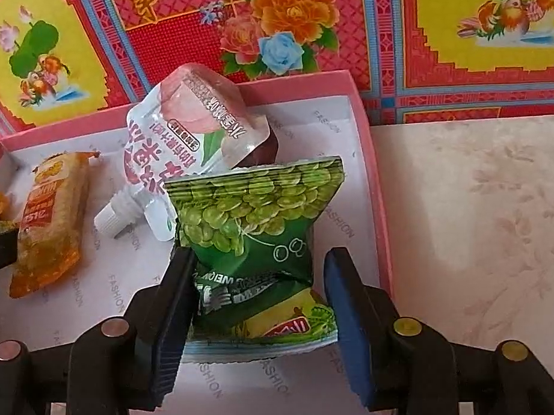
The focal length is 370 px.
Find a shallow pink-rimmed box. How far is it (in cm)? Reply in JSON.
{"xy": [292, 397], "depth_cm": 11.2}
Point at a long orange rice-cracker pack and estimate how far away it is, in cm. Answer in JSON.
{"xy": [51, 224], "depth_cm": 17.5}
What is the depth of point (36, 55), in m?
0.201
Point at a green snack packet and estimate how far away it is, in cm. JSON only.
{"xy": [245, 221], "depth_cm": 11.3}
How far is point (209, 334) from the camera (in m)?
0.097
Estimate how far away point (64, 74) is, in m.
0.212
